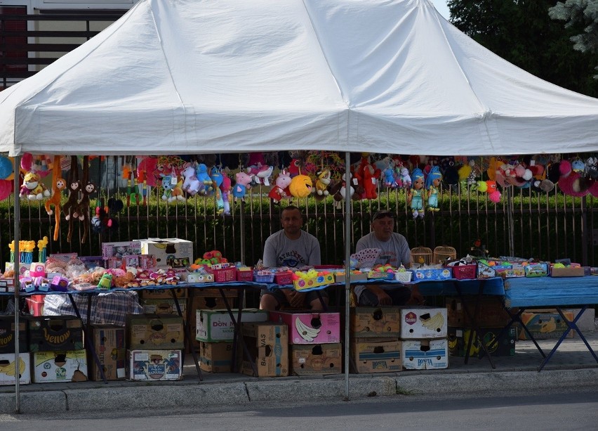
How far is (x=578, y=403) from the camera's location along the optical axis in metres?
15.0

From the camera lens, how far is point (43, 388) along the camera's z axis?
1468 centimetres

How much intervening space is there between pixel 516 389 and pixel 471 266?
4.02ft

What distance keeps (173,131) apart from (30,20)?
60.4 ft

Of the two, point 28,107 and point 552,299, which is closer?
point 28,107

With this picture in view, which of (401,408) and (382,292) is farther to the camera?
(382,292)

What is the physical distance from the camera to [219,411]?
47.2 ft

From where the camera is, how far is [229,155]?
1666cm

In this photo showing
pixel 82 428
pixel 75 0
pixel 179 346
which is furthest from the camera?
pixel 75 0

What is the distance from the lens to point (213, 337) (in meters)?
16.5

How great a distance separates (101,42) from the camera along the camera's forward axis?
1552 cm

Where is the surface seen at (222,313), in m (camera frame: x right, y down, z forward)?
(-0.73, 0.93, 16.74)

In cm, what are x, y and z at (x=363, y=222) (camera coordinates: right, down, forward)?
(91, 10, 2475)

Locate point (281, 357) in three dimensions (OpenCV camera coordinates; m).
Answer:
(-0.16, 1.28, 15.83)

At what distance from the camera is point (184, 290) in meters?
20.1

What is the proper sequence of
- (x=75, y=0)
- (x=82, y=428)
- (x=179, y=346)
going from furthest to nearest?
(x=75, y=0), (x=179, y=346), (x=82, y=428)

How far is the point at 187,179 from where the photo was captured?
15.8m

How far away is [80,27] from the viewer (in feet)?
110

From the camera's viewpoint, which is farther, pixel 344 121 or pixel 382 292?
pixel 382 292

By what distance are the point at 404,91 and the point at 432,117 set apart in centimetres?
89

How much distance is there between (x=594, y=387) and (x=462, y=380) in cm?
134

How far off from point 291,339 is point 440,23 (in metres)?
3.94

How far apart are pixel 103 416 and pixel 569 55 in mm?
28926
